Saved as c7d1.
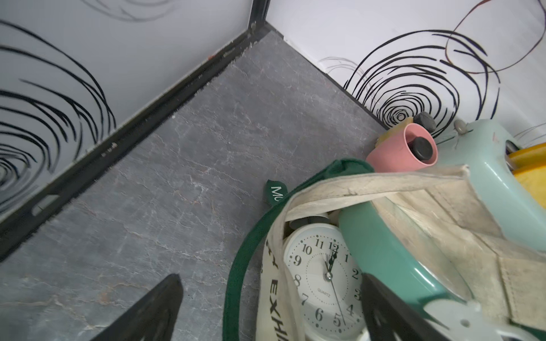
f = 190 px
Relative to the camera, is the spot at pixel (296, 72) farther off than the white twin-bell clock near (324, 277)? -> yep
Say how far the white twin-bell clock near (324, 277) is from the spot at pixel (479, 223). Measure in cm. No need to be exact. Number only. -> 13
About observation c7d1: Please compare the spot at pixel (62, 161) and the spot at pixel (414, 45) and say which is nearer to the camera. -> spot at pixel (62, 161)
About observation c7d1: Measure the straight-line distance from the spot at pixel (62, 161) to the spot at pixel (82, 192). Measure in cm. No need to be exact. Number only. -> 7
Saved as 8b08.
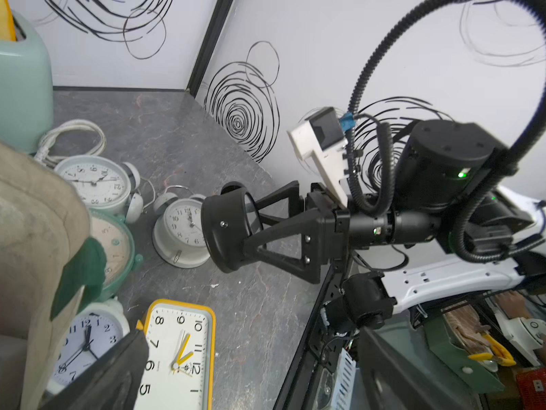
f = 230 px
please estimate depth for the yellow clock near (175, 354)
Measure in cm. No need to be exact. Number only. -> 28
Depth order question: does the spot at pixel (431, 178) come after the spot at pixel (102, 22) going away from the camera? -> nope
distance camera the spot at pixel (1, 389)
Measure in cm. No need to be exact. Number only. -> 17
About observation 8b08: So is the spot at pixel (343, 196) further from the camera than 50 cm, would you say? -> nope
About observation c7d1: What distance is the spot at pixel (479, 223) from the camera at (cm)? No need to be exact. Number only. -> 15
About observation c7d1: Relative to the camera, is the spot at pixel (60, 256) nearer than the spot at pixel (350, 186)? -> nope
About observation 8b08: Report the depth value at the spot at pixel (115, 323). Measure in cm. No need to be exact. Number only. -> 26
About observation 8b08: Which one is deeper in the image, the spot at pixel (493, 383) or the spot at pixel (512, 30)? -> spot at pixel (493, 383)
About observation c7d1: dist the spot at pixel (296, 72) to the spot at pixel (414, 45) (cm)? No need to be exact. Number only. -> 24
